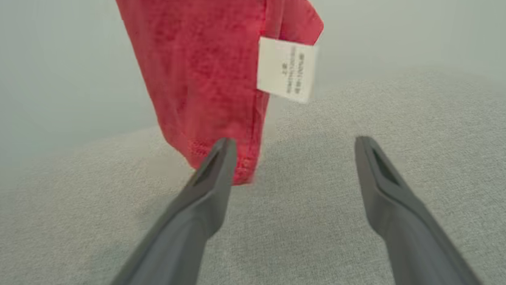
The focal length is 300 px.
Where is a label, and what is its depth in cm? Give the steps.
Pixel: (287, 69)
Endpoints: (280, 97), (290, 42)
Size in the image = √((290 − 280)² + (97 − 42)²) = 56 px
Actual size ≈ 2.6 cm
Distance from the camera = focal length × actual size / size in the image = 300 × 2.6 / 56 = 13.9 cm
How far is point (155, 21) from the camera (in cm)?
14.7
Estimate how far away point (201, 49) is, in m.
0.15
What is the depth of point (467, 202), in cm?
25.5
